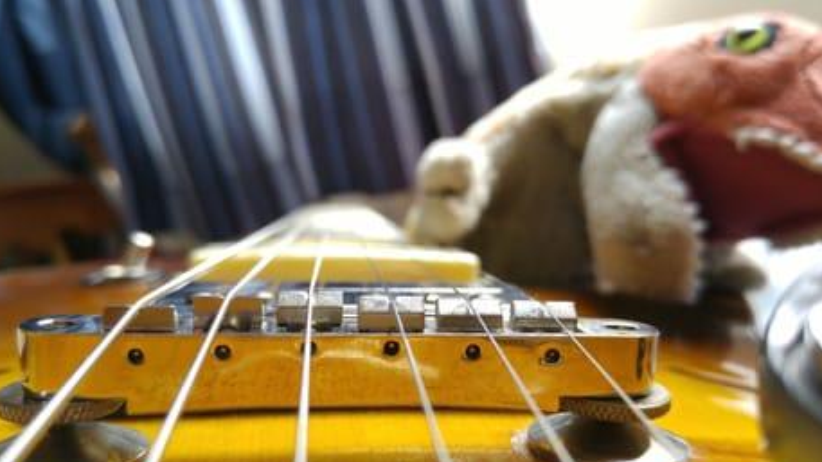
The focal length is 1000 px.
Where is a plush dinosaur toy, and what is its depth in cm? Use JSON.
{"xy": [666, 162], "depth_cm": 22.6}
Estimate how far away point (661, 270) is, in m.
0.226
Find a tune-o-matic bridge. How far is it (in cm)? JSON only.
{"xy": [344, 349], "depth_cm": 13.8}
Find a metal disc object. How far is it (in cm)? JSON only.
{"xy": [69, 459], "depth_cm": 13.0}
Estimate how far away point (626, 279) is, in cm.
23.0
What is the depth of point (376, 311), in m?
0.139
